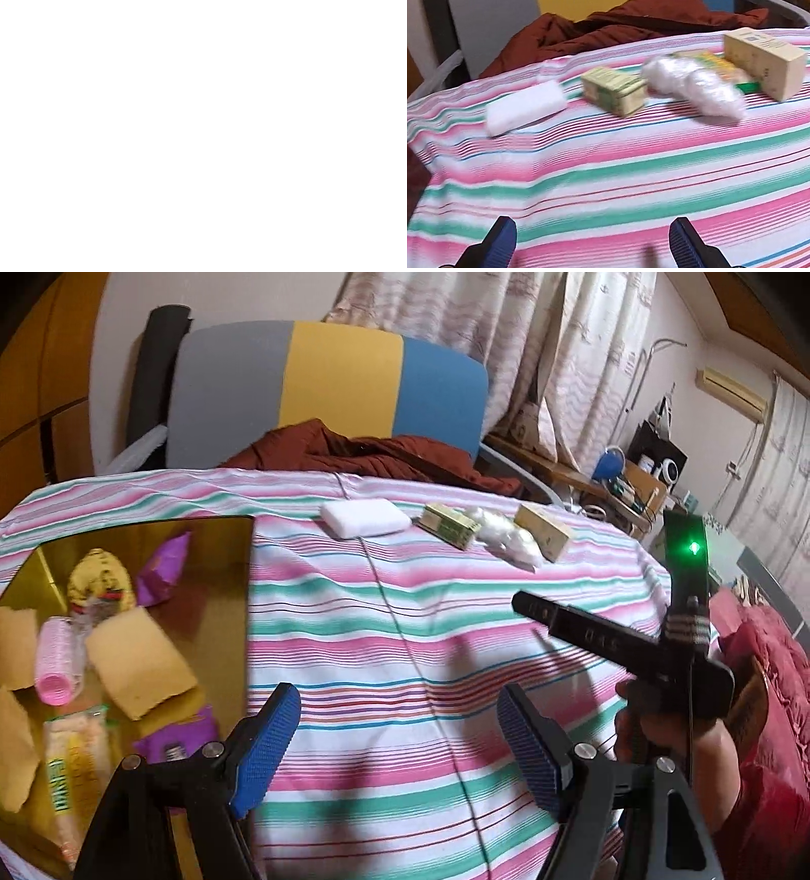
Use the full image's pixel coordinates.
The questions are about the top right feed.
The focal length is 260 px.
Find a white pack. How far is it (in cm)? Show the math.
Pixel: (525, 108)
Endpoints: (485, 123), (564, 92)
Apparent size = √((564 - 485)² + (123 - 92)²) = 85 px
True size ≈ 9.7 cm
Depth = focal length · true size / apparent size = 260 · 9.7 / 85 = 29.7 cm
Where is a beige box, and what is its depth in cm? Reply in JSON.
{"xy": [765, 62], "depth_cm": 21.6}
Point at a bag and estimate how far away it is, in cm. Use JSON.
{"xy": [698, 91], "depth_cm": 21.0}
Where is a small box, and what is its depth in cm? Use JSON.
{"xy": [614, 89], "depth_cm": 23.8}
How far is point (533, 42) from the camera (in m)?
0.55
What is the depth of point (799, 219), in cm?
12.8
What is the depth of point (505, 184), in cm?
22.6
